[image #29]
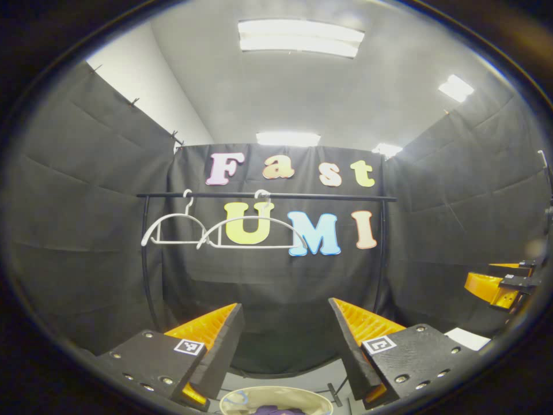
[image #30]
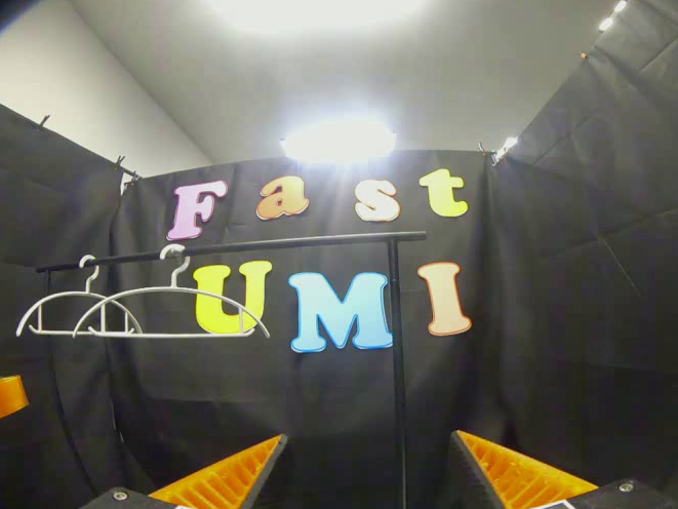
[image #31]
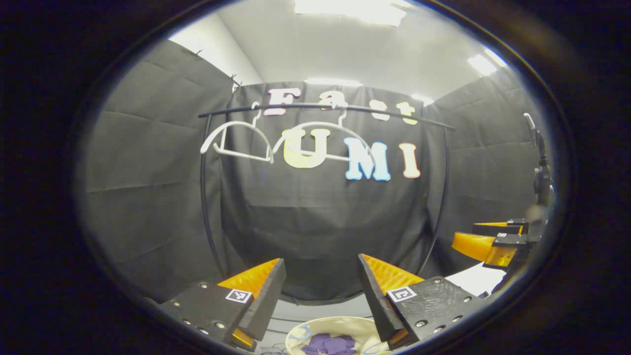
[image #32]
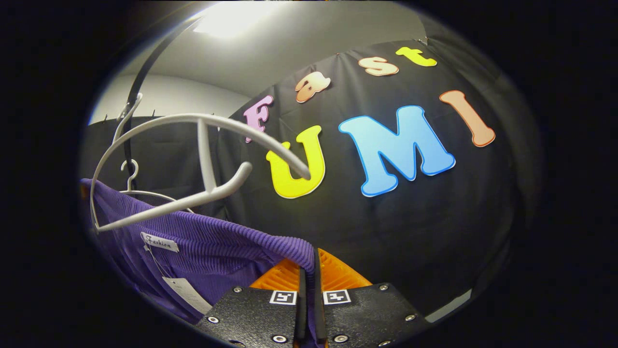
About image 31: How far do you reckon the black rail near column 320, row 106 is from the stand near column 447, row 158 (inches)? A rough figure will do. about 20 in
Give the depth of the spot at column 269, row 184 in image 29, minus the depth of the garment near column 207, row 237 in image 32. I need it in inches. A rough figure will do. 49 in
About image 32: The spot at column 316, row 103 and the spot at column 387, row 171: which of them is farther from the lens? the spot at column 316, row 103
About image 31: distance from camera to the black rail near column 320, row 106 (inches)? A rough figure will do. about 17 in
